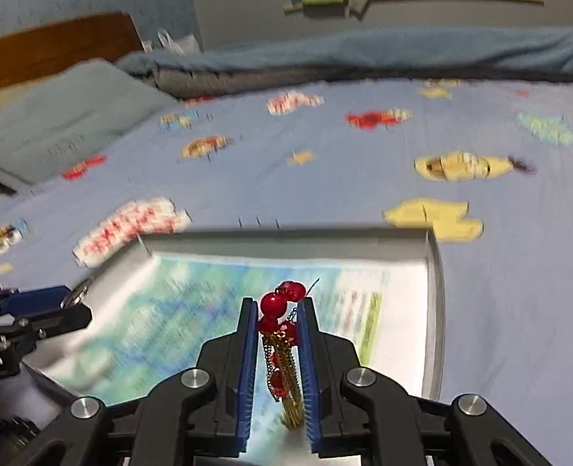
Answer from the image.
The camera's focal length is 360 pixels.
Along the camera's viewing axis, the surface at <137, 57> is forty-nine inches out.
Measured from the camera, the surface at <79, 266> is fifteen inches away.
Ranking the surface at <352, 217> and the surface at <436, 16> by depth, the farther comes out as the surface at <436, 16>.
